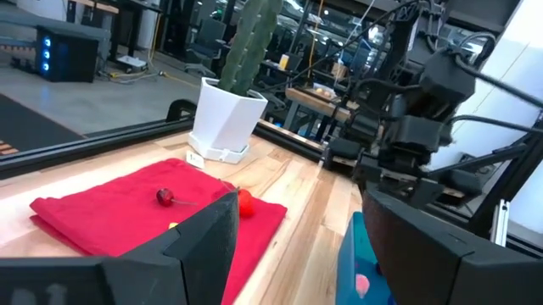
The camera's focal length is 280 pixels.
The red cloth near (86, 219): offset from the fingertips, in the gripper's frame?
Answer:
It's 21.9 cm to the left, 11.4 cm down and 16.2 cm forward.
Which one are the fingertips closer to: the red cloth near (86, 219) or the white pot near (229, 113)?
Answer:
The red cloth — that one's closer.
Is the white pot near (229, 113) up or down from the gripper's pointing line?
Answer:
To aim directly at the white pot near (229, 113), the end effector must shift, in its own frame, down.
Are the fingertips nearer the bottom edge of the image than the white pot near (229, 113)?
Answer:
Yes.
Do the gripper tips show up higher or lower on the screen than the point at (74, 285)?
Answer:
The gripper tips are higher in the camera image.
